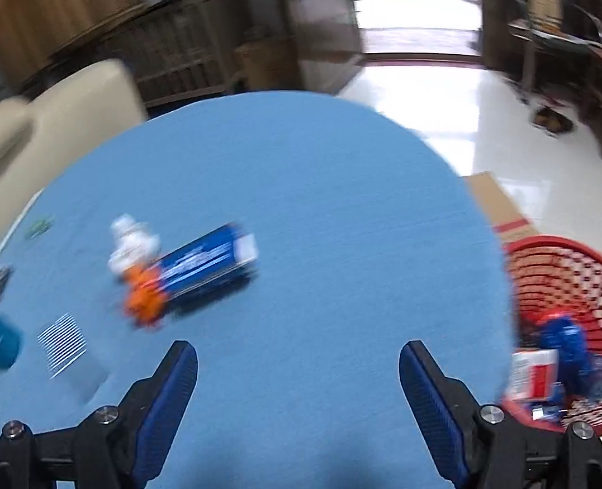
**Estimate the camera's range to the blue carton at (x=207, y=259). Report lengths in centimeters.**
Approx. 30.8cm

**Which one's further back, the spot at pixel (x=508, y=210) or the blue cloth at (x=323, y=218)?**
The spot at pixel (x=508, y=210)

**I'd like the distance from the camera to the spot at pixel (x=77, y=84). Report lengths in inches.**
Approx. 28.7in

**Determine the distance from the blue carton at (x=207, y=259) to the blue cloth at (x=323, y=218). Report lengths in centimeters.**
Approx. 13.0cm

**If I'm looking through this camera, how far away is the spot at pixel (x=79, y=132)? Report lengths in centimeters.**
Approx. 74.1cm

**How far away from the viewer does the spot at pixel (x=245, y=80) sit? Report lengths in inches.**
Approx. 83.4in

